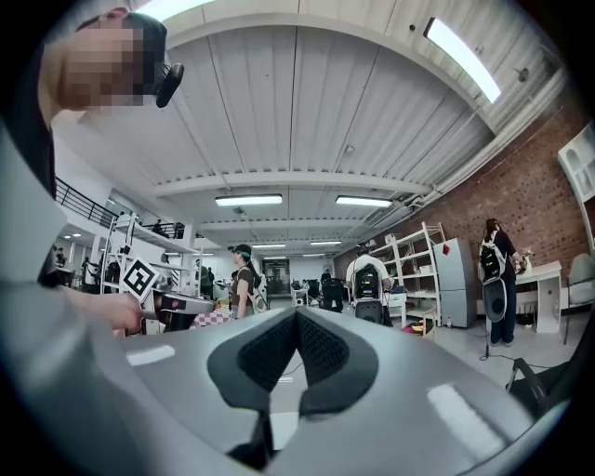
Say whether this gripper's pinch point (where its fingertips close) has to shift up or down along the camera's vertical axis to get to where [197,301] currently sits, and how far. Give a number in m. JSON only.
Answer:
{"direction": "down", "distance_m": 0.081}

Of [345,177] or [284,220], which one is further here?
[284,220]

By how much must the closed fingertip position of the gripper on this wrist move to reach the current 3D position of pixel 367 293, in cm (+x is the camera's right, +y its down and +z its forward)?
(78.8, 55.9, 130.6)

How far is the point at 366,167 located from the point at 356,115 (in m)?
0.999

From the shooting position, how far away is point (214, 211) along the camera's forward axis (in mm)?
3143

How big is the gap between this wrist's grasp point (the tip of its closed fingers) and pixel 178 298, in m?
0.268

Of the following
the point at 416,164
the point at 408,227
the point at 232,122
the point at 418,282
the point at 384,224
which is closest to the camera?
the point at 232,122

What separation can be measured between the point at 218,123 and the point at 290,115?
2.755ft

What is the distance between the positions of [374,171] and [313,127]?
4.524 feet

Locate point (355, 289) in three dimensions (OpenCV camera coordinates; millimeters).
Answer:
(654, 577, 1465)

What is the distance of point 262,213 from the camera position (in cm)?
346.5

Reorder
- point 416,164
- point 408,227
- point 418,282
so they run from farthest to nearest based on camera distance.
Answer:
point 408,227, point 418,282, point 416,164

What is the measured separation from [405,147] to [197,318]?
3880 mm

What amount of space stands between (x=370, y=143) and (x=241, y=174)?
1.999 m

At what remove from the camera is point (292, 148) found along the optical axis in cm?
171.7

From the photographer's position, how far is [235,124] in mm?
1278

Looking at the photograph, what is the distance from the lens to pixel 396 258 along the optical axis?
2.898 m

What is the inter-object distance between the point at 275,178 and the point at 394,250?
3068mm

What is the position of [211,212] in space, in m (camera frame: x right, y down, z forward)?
(-2.150, -0.652, 3.158)

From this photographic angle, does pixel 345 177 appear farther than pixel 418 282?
No

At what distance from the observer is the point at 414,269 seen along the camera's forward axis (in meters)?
2.569

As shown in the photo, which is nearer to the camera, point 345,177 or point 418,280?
point 345,177

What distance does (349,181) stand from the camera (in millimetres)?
2174

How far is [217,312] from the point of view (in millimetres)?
1579

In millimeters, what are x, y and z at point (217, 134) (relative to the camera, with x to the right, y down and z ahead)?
(-990, -1283, 1351)

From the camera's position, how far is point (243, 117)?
1.217m

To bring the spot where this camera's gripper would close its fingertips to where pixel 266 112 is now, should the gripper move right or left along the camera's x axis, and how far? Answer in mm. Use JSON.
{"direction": "left", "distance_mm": 331}
